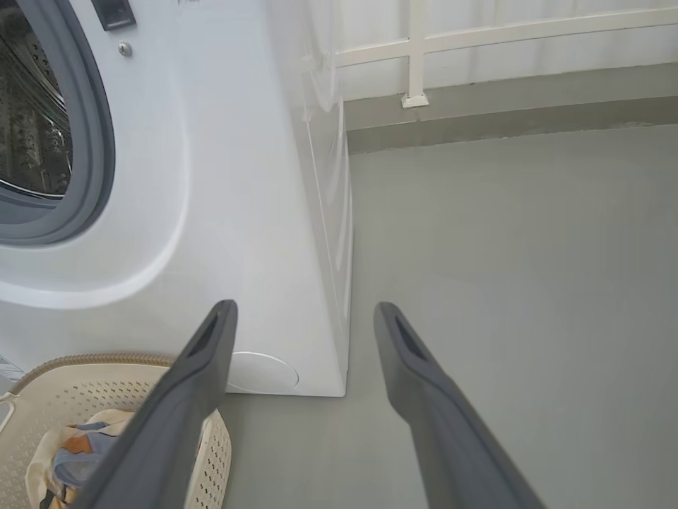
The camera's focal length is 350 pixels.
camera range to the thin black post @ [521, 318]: Not in frame.
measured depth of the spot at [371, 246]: 678 mm.
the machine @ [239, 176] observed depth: 234 mm.
